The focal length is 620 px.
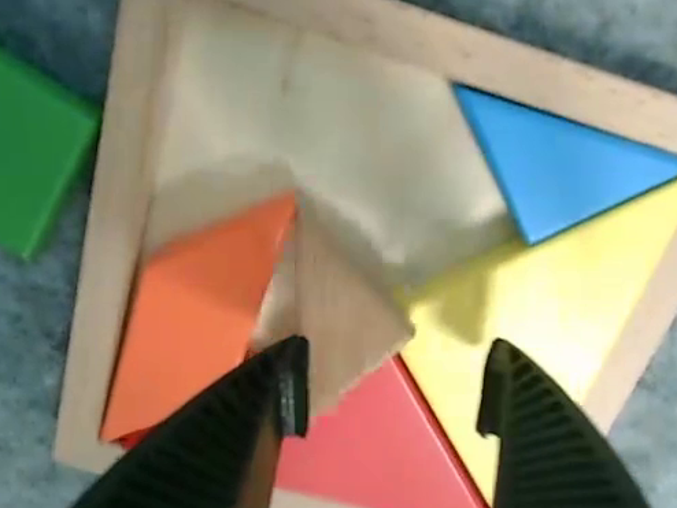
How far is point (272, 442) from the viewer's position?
0.106 metres

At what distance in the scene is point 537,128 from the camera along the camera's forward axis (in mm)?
114

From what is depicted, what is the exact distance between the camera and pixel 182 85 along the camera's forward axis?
0.390 ft

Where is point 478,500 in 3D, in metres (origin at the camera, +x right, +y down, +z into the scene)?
(0.033, 0.058, 0.147)

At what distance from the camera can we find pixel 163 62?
11.3 cm

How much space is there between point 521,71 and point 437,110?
0.017 metres

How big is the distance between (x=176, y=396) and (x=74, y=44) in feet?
0.250

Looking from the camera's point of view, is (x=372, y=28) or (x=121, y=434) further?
(x=121, y=434)

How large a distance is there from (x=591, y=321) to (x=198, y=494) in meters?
0.085

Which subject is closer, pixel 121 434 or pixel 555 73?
pixel 555 73

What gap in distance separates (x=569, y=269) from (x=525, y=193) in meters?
0.019

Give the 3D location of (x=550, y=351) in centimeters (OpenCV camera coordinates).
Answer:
(4.5, 2.1, 13.1)

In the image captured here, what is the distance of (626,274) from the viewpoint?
12.4 cm

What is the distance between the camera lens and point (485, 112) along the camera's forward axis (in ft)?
0.373

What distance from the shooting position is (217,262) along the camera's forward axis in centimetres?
12.7

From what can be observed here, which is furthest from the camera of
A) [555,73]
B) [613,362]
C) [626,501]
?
[613,362]

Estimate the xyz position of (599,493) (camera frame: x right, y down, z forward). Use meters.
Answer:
(0.035, 0.032, 0.083)

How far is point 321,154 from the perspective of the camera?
123 millimetres

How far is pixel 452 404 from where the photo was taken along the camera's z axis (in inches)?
5.38

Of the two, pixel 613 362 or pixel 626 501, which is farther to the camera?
pixel 613 362

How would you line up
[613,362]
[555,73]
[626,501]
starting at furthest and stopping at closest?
[613,362]
[555,73]
[626,501]

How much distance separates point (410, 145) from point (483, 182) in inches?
0.65
